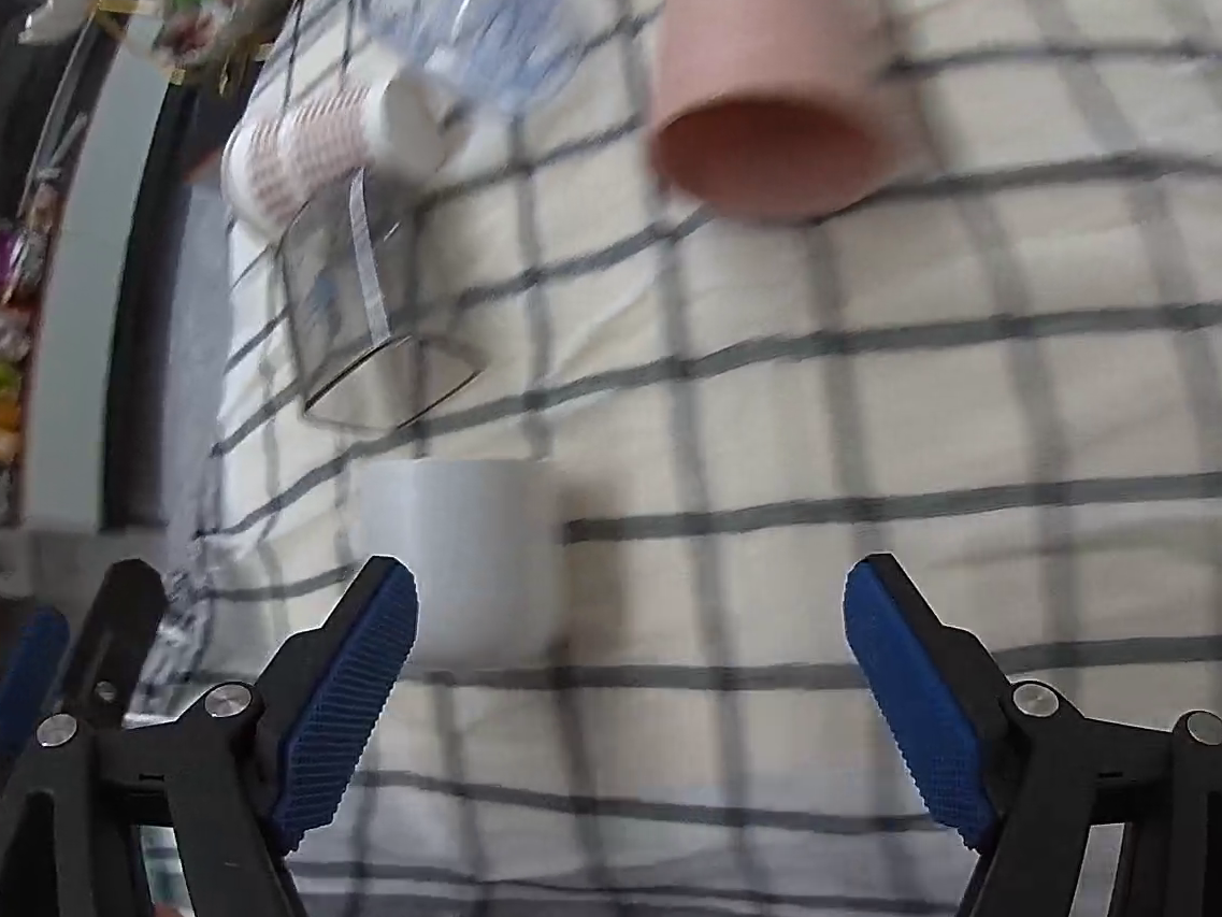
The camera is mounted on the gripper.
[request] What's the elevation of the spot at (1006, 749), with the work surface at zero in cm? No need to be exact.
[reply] 12
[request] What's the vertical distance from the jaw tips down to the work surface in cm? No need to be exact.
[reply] 8
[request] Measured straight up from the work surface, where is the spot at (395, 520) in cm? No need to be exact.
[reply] 6
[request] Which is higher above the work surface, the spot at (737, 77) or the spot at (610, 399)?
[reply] spot at (737, 77)
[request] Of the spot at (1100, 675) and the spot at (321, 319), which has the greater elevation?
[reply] spot at (321, 319)
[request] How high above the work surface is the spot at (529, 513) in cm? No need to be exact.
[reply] 4
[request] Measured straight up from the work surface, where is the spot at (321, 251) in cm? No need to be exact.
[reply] 5
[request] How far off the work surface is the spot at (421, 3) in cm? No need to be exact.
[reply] 5
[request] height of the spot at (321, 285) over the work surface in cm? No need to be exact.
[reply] 5
